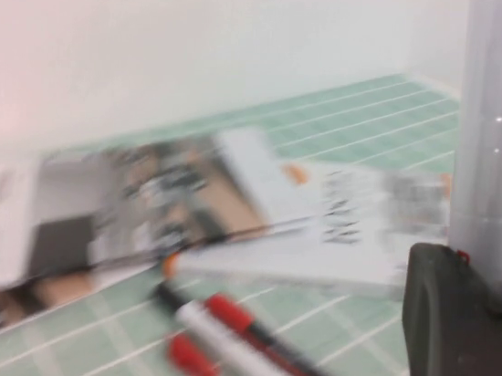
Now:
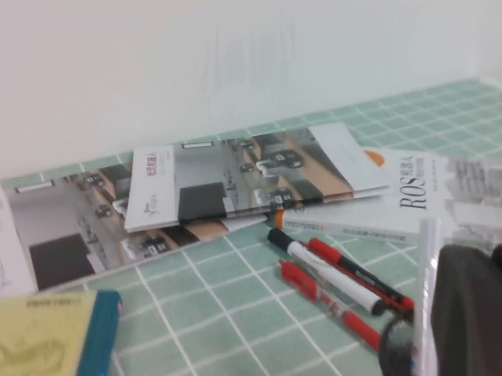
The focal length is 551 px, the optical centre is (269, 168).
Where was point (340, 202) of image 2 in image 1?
[251, 239]
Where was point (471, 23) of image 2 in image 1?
[399, 11]
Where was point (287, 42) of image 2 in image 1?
[186, 28]
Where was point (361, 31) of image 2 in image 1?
[277, 17]
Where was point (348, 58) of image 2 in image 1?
[262, 49]
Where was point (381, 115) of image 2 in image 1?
[302, 117]
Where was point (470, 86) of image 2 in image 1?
[398, 82]
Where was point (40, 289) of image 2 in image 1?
out of view
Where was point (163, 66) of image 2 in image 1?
[18, 56]
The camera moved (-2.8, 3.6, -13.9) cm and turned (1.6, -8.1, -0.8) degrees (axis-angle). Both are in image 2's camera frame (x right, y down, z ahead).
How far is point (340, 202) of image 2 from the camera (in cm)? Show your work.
Match in image 1: (251, 239)
Lens distortion: small
With the camera's turn undone = (251, 239) rotated by (-1.6, 8.1, 0.8) degrees = (328, 255)
Parallax in y = 255 - 202 = 53 px
Pixels from centre = 255 - 168 = 87 px
Depth = (focal length * move down - pixels from centre * move ahead) / parallax = (551 * 3.6 - 87 * (-13.9)) / 53 = (1983.6 - (-1209.3)) / 53 = 3192.9 / 53 = 60.2 cm
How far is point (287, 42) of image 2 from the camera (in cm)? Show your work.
Match in image 1: (186, 28)
Lens distortion: small
With the camera's turn undone = (186, 28) rotated by (-1.6, 8.1, 0.8) degrees = (267, 45)
Parallax in x = 267 - 287 = -20 px
Pixels from centre = 267 - 269 = -2 px
Depth = (focal length * move right - pixels from centre * move ahead) / parallax = (551 * (-2.8) - (-2) * (-13.9)) / (-20) = (-1542.8 - 27.8) / (-20) = -1570.6 / (-20) = 78.5 cm
